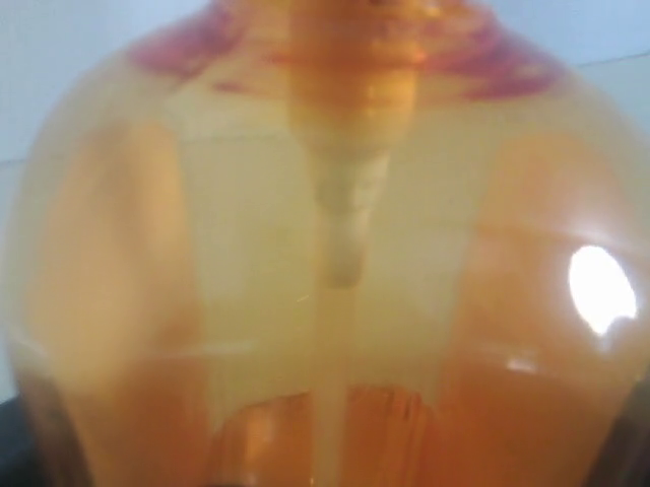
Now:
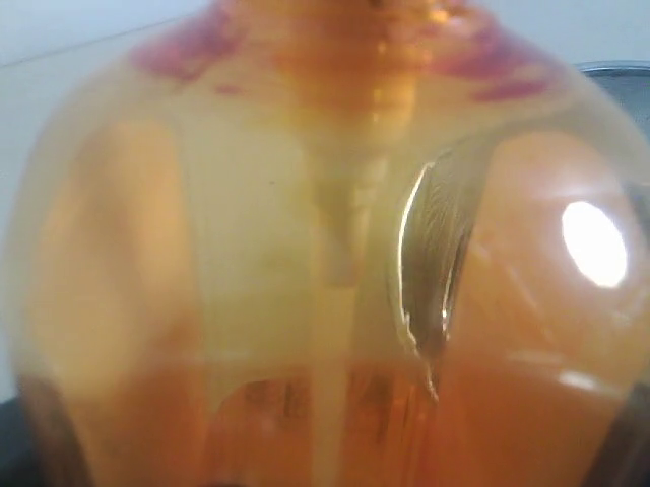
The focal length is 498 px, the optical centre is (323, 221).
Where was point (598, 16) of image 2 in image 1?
out of view
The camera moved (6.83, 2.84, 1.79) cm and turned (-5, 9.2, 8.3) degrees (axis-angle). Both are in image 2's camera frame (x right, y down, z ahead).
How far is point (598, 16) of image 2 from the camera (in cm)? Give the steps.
Same point in image 1: out of view, so can't triangulate
Estimated depth ≈ 39.5 cm
